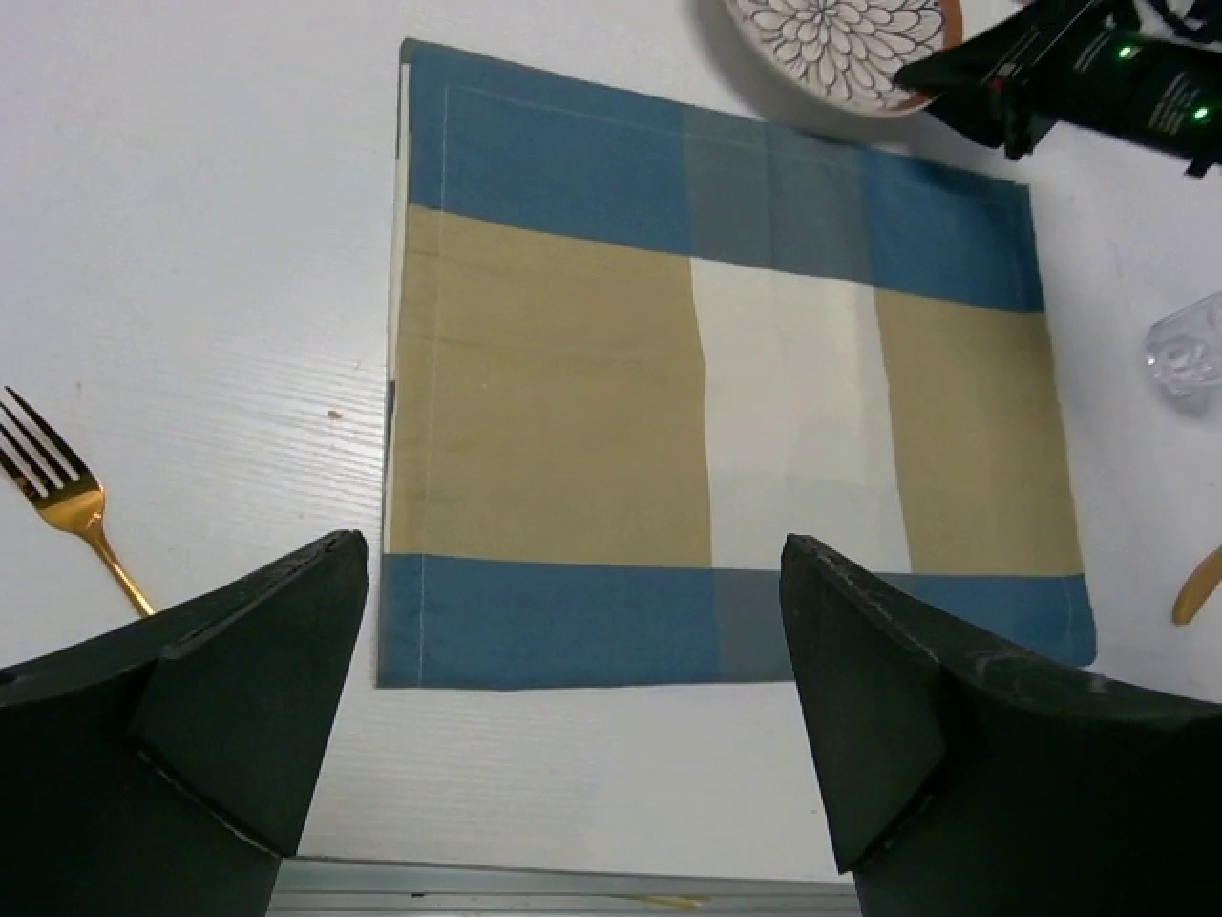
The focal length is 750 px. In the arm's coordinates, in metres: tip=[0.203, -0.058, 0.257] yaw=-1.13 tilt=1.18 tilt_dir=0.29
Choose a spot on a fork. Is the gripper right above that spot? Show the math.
Fork: at (65, 491)
Where the gripper would land: (414, 619)
Gap right in the image ≈ -0.160 m
Gap up in the image ≈ 0.052 m
Image right, in the arm's axes = (cos(yaw), sin(yaw)) = (cos(-1.13), sin(-1.13)) = (0.427, -0.904)
Image up, in the arm's axes = (-sin(yaw), cos(yaw)) = (0.904, 0.427)
Move = gap right * image right + gap up * image up = -0.160 * (0.427, -0.904) + 0.052 * (0.904, 0.427) = (-0.021, 0.167) m
Goal = tip + move = (0.203, -0.058) + (-0.021, 0.167) = (0.182, 0.109) m
Distance to move = sqrt((-0.021)^2 + 0.167^2) = 0.168 m
Lined up (within 0.02 m)? 0.168 >= 0.02, so no
